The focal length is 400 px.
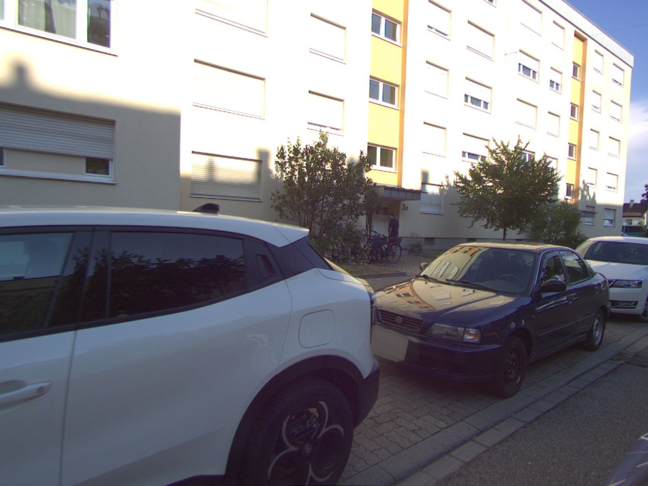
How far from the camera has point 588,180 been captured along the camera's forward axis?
29.0 metres

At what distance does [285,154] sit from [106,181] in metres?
5.39

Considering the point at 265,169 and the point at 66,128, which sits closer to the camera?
the point at 66,128

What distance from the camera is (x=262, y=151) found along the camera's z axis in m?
14.0

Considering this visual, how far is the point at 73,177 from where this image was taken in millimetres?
8674

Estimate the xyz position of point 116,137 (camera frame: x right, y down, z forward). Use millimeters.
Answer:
(-4671, -2289, 9123)

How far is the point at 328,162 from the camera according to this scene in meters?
13.5

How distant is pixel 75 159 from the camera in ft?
29.0

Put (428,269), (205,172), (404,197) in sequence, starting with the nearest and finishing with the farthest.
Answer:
(428,269), (205,172), (404,197)

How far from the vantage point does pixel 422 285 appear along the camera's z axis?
439cm

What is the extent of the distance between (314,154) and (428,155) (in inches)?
334

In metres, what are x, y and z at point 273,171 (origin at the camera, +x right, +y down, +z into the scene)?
(-1.77, -2.43, 14.28)

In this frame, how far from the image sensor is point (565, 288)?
4.25 m

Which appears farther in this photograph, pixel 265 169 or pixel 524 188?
pixel 524 188

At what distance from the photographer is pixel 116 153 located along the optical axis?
9.15 meters

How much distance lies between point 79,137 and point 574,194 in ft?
101

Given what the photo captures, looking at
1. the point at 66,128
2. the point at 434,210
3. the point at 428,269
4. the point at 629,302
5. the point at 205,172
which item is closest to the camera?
the point at 428,269

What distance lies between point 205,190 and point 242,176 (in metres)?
1.40

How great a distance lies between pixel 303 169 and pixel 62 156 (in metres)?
6.66

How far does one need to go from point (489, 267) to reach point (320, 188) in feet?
28.8

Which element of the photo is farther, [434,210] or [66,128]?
[434,210]

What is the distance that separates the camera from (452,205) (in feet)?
66.1

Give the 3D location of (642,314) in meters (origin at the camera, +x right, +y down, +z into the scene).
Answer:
(5.55, 1.19, 6.91)
